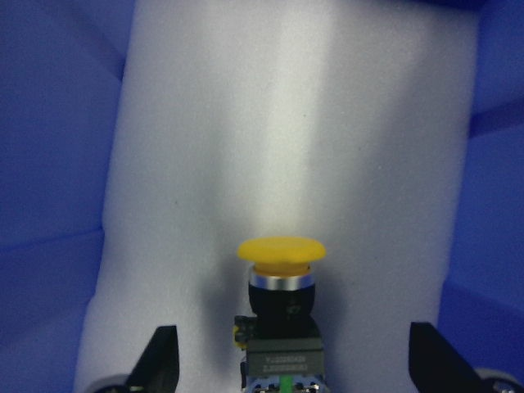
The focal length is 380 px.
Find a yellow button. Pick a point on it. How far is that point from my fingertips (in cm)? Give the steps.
Where the fingertips would meet: pixel (291, 333), depth ≈ 16.0 cm
Yellow button: pixel (284, 257), depth ≈ 16.9 cm
Forward = object depth - fingertip depth = 16.9 - 16.0 = 0.9 cm
Right of the fingertips ≈ -0.3 cm
Down from the fingertips ≈ -3.1 cm
Straight-line distance = sqrt(forward^2 + right^2 + down^2) = sqrt(0.9^2 + (-0.3)^2 + (-3.1)^2) = 3.2 cm
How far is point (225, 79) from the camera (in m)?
0.193
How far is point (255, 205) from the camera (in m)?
0.193
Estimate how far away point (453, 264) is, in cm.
19.2
